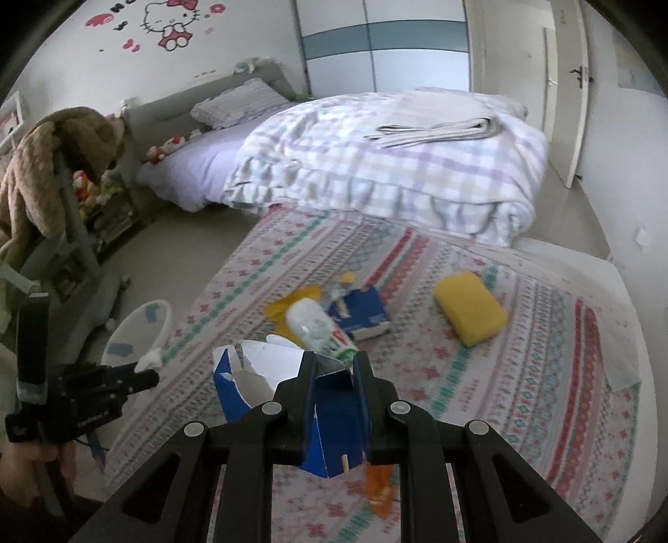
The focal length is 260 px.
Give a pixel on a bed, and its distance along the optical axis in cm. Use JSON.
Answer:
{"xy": [376, 167], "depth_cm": 36.9}

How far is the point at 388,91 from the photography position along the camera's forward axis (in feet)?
5.753

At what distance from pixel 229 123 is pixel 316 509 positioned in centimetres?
178.6

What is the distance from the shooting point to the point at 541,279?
0.304 meters

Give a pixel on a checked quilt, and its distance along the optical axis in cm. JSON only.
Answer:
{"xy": [397, 159], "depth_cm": 35.0}

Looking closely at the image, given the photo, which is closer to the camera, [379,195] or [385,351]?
[385,351]

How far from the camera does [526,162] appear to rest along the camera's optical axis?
0.840ft

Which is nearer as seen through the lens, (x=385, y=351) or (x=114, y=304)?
(x=385, y=351)

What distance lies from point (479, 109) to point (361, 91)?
225.6 centimetres

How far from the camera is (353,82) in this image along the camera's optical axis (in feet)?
6.043

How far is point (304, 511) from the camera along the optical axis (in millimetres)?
170

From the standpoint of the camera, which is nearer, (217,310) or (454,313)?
(454,313)

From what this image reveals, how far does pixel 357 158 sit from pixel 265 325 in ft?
0.983

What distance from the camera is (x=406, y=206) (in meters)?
0.362

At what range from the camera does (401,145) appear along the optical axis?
344 mm

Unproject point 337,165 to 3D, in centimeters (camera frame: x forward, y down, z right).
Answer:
(40.7, -22.2, 0.2)

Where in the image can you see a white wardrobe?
[384, 46]

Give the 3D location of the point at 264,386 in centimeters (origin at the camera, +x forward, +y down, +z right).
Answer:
(13.5, 5.2, -4.0)

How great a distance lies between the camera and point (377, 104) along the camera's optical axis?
44.5 centimetres

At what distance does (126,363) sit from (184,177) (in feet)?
2.828
